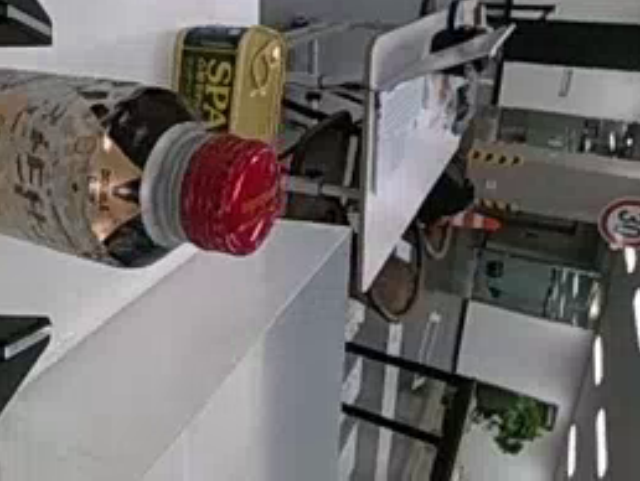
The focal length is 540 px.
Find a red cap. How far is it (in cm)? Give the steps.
Pixel: (231, 179)
Endpoints: (219, 252), (243, 140)
Span in the image = √((243 − 219)² + (252 − 140)²) = 115 px
True span ≈ 3.5 cm
Distance = focal length × true span / span in the image = 540 × 3.5 / 115 = 16.4 cm
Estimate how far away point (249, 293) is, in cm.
33.9
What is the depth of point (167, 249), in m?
0.182
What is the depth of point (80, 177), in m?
0.161
